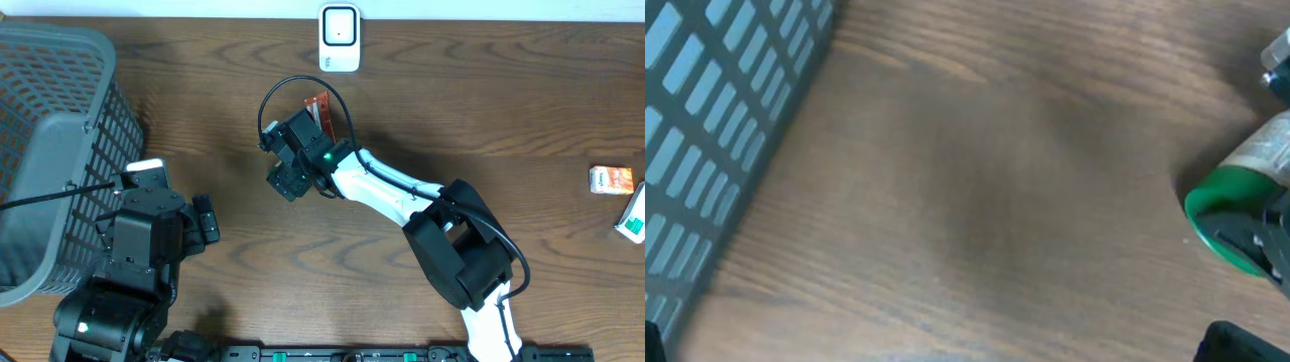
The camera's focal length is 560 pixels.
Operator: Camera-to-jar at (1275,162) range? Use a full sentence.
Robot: The jar at (1275,162) lies at roughly 276 mm from the camera.
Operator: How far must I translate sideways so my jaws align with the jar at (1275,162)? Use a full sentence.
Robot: To be in line with the jar at (1275,162), the fingertips should slide 174 mm to the right.
